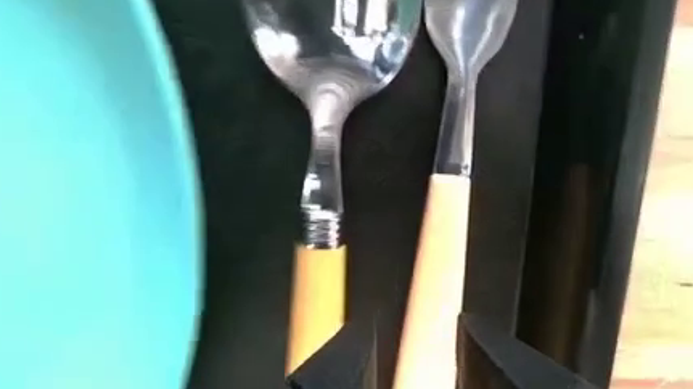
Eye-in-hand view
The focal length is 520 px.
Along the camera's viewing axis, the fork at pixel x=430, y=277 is 5.7 in out.
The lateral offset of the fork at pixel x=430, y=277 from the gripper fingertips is 0.2 in to the right.
